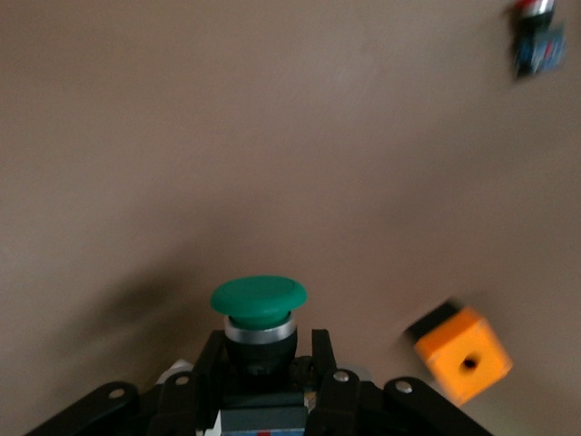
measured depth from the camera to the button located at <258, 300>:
5 inches
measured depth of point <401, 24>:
15 inches
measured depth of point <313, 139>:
15 inches
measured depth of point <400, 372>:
18 inches
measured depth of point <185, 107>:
14 inches
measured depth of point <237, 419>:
5 inches
